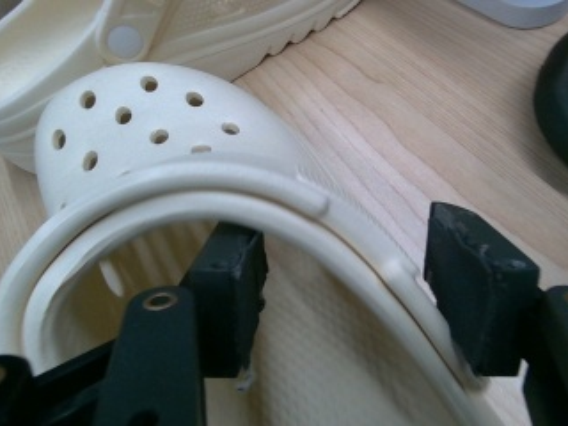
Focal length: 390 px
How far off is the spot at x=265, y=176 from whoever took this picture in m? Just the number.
0.084
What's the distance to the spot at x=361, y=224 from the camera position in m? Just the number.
0.083
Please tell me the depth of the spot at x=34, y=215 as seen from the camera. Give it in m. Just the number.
0.227
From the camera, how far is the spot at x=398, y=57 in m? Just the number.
0.208
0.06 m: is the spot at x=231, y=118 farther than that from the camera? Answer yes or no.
Yes
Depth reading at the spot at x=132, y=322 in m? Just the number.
0.065
